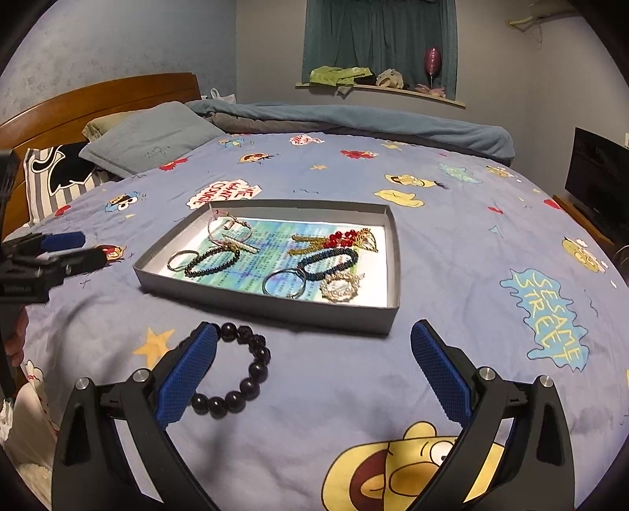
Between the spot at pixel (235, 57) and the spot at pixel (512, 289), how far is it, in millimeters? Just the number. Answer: 2814
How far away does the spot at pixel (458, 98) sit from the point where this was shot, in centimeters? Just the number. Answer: 156.6
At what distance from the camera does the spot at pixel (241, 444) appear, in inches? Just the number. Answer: 4.9
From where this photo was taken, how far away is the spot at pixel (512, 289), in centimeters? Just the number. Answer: 21.7
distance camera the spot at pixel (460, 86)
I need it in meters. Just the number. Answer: 1.485
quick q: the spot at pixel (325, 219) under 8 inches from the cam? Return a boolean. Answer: false
